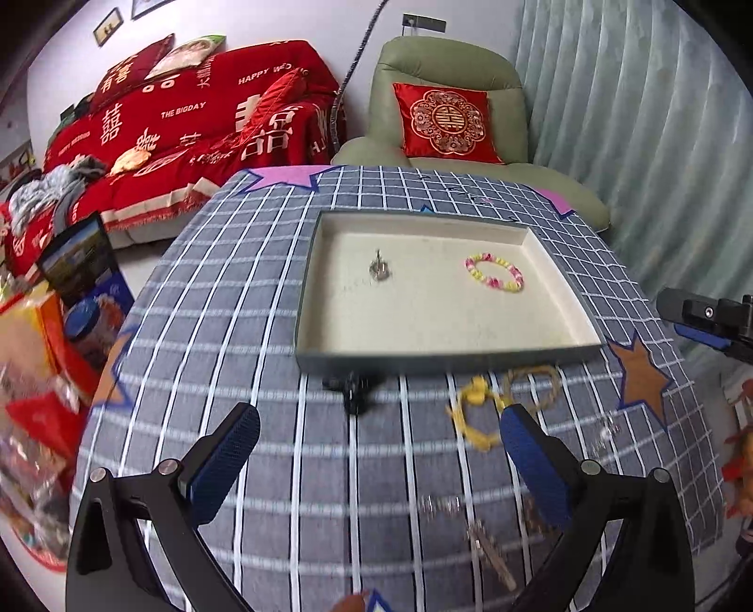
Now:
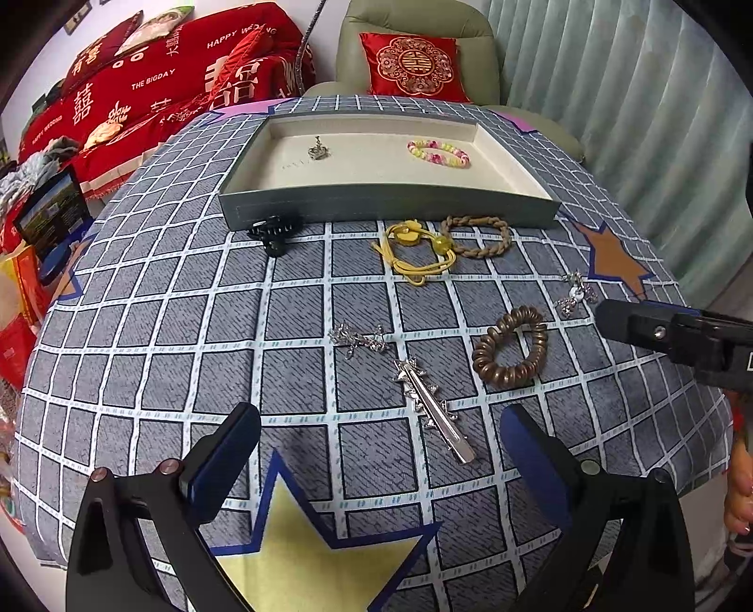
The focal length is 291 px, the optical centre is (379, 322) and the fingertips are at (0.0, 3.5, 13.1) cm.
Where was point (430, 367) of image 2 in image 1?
[490, 523]
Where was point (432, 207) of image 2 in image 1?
[495, 360]
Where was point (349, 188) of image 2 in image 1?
[425, 357]
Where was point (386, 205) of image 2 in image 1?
[455, 362]
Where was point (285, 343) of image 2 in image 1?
[377, 507]
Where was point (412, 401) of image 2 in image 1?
[476, 549]
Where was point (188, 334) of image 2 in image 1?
[279, 491]
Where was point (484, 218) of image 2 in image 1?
[539, 367]
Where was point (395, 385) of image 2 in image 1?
[464, 538]
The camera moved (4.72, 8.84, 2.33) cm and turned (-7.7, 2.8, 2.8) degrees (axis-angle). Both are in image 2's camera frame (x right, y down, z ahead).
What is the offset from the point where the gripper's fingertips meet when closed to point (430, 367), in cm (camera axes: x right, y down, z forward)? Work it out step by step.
Match in image 1: (490, 523)
Lens distortion: too large to triangulate
Depth by eye ≈ 15.4 cm
Right of the camera ≈ 2.8 cm
Down from the camera ≈ 2.5 cm
From the fingertips = (right, down, depth) - fingertips = (2.8, 2.5, 15.4) - (0.0, 3.5, 13.1) = (2.8, -1.0, 2.3) cm
Between the fingers? no
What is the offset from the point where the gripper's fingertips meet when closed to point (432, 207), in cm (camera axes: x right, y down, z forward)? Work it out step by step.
Match in image 1: (495, 360)
Lens distortion: too large to triangulate
Depth by eye ≈ 21.1 cm
Right of the camera ≈ 4.1 cm
Down from the camera ≈ -8.9 cm
From the fingertips = (right, down, depth) - fingertips = (4.1, -8.9, 21.1) - (0.0, 3.5, 13.1) = (4.1, -12.4, 8.0) cm
Between the fingers? no
